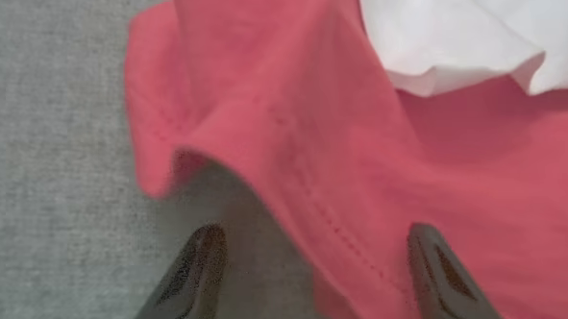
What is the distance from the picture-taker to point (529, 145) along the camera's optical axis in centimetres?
14.0

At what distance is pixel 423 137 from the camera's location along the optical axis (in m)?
0.13

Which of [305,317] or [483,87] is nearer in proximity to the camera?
[305,317]

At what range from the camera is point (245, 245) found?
109mm

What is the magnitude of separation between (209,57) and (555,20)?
5.17 inches

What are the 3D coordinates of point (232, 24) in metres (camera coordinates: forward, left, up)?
(0.108, 0.011, 0.030)

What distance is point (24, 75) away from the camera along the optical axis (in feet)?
0.40

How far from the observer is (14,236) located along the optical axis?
98mm

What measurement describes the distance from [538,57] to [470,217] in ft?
0.20

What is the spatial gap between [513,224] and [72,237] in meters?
0.10

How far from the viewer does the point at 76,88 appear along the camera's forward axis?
122 millimetres

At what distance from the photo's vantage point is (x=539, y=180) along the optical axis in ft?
0.41

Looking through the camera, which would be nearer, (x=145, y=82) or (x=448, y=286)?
(x=448, y=286)

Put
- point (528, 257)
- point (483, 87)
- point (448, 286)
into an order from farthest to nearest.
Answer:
1. point (483, 87)
2. point (528, 257)
3. point (448, 286)

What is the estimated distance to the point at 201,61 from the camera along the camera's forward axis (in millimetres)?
105

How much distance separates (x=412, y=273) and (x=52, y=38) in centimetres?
11.0

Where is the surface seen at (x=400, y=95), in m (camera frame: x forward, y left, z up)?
(0.138, -0.034, 0.019)

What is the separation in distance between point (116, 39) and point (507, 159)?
117mm

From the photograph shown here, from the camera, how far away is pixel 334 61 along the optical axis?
111 mm

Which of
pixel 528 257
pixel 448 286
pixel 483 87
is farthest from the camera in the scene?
pixel 483 87

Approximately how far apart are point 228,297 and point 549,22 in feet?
0.48

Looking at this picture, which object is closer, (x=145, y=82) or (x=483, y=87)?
(x=145, y=82)

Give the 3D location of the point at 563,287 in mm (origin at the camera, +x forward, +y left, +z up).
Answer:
(101, -64, -29)
